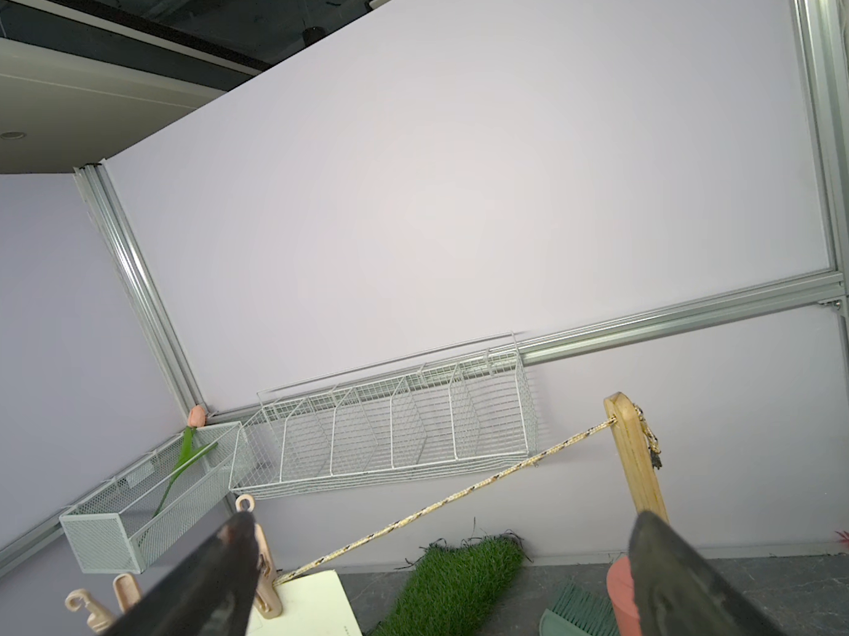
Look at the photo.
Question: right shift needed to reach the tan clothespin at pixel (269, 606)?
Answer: No.

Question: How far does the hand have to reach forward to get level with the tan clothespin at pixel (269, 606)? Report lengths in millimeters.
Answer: Something like 104 millimeters.

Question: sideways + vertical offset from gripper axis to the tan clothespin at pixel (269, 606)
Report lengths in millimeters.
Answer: The gripper should go 118 millimeters left and 214 millimeters down.

